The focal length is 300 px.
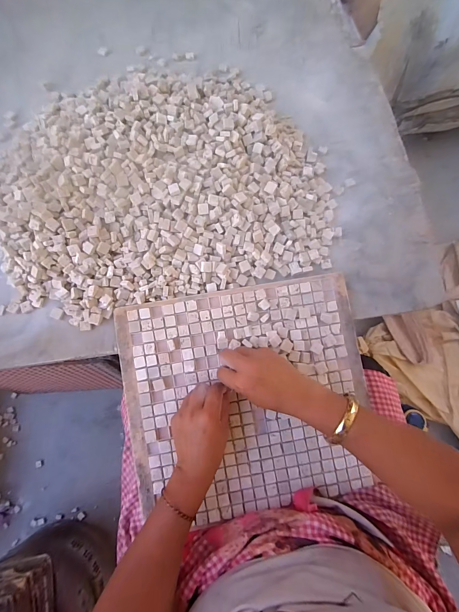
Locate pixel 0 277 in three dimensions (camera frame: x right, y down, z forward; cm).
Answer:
(-36.2, -4.5, 45.7)

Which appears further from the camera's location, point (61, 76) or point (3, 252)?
point (61, 76)

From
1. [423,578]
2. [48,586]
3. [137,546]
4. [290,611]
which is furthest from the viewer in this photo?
[48,586]

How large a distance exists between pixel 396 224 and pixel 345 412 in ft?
1.101

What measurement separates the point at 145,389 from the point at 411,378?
805mm

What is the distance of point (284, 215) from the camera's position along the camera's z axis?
0.482 meters

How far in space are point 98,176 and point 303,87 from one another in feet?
1.452

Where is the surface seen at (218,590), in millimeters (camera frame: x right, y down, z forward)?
(-13, 309, 315)

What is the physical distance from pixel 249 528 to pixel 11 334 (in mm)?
435

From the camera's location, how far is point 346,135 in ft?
1.838

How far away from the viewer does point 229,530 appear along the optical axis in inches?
14.76

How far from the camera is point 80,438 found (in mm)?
869

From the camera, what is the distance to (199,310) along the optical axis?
45.1 centimetres

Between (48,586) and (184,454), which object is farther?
(48,586)

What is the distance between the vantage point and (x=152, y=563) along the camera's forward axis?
0.996 feet

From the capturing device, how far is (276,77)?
2.018 ft

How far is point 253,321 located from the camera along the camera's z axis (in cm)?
44.7

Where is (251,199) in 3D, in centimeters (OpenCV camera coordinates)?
(3.3, -16.4, 46.8)

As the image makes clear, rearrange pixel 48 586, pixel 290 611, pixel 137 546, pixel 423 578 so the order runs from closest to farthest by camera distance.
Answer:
1. pixel 290 611
2. pixel 137 546
3. pixel 423 578
4. pixel 48 586

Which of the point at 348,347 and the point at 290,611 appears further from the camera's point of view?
the point at 348,347

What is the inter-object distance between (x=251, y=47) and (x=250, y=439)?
29.22 inches

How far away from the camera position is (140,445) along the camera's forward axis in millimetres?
419

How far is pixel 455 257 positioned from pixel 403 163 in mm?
678
